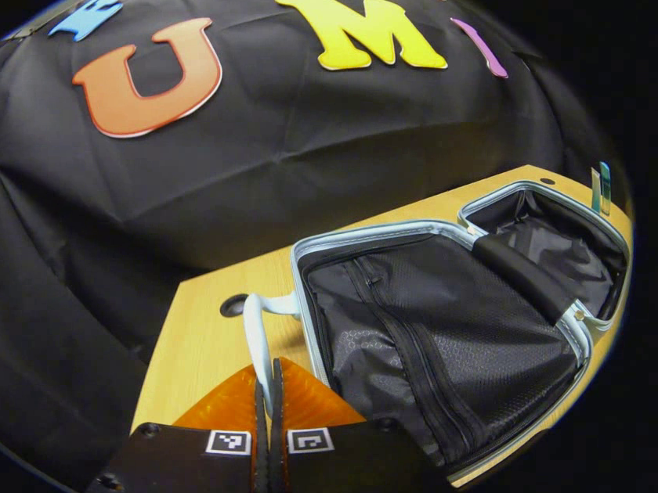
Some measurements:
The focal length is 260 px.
Say which is more distant from the camera: pixel <126, 395> or pixel <138, 343>. pixel <138, 343>
Give me the range from the camera to pixel <312, 91>. around 34.2 cm
how about pixel <106, 229>, is it farther than 60 cm from the camera
Answer yes or no. no
I'd like the distance from the camera to pixel <126, 362>. around 31.3 cm
I'm trying to tell which is farther from the camera, pixel <94, 117> or pixel <121, 368>. pixel <121, 368>
